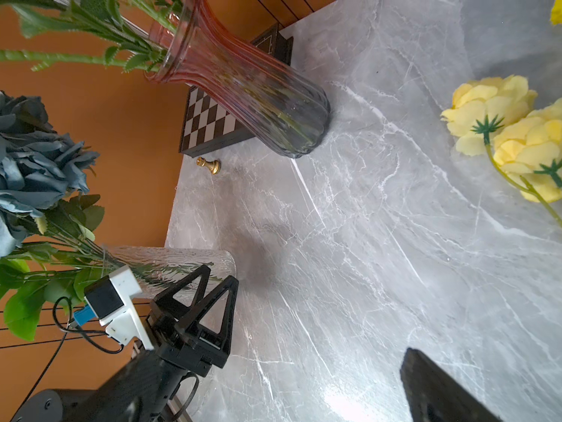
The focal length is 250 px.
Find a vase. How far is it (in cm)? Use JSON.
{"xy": [278, 104], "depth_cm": 30.8}
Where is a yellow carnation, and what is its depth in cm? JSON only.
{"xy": [491, 97], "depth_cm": 20.0}
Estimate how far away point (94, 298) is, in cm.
25.5
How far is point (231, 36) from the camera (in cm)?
25.8
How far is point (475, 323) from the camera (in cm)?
21.3
